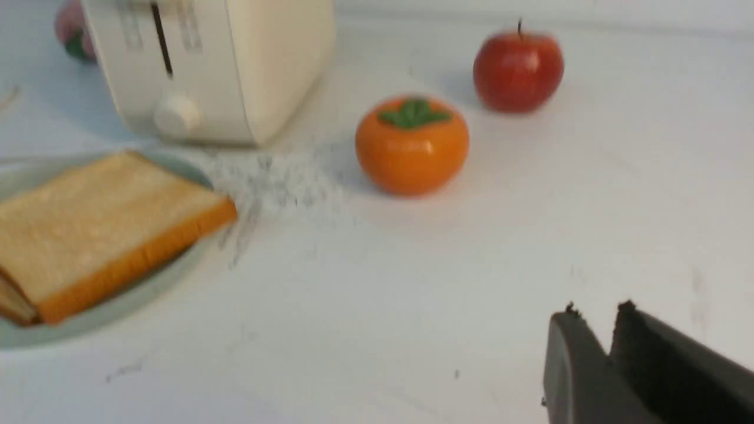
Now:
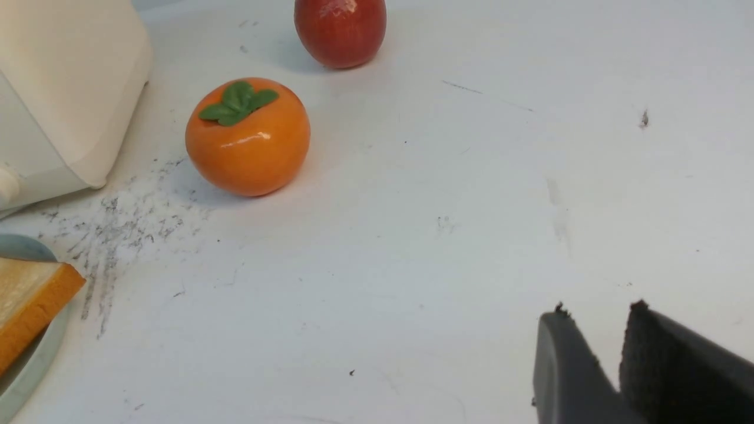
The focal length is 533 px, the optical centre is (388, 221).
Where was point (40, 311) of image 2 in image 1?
[196, 229]
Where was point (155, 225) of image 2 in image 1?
[302, 192]
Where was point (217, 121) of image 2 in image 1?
[391, 122]
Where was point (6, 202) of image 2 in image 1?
[186, 132]
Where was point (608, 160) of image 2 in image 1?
out of view
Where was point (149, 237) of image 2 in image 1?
[294, 200]
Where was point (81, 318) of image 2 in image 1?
[219, 247]
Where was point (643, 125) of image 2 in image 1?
out of view
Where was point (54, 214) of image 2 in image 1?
[214, 156]
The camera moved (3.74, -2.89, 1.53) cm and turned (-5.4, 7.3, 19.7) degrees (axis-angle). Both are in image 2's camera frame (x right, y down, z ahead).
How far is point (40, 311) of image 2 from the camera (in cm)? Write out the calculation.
In image 1: (196, 229)
Lens distortion: small
Corrected for the turn = (196, 229) rotated by (5.4, -7.3, -19.7) degrees = (123, 258)
Shift in x = 123 - 40 = 83 px
Pixels from centre = 123 - 388 = -265 px
Depth = (focal length * move right - pixels from centre * move ahead) / shift = (533 * 3.74 - (-265) * 1.53) / 83 = (1993.42 - (-405.45)) / 83 = 2398.87 / 83 = 28.9 cm
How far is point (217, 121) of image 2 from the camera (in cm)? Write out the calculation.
In image 1: (391, 122)
Lens distortion: small
Corrected for the turn = (391, 122) rotated by (5.4, -7.3, -19.7) degrees = (280, 85)
Shift in x = 280 - 217 = 63 px
Pixels from centre = 280 - 388 = -108 px
Depth = (focal length * move right - pixels from centre * move ahead) / shift = (533 * 3.74 - (-108) * 1.53) / 63 = (1993.42 - (-165.24)) / 63 = 2158.66 / 63 = 34.3 cm
